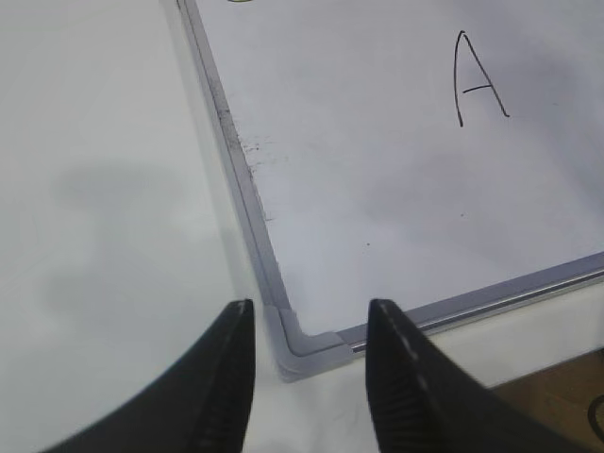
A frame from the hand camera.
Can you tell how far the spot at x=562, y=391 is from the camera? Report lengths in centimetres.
That's 31.2cm.
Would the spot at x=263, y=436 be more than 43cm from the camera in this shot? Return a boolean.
false
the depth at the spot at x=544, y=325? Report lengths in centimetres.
30.5cm or so.
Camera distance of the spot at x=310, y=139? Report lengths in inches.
Around 15.0in.
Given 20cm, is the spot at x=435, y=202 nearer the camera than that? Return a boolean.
false
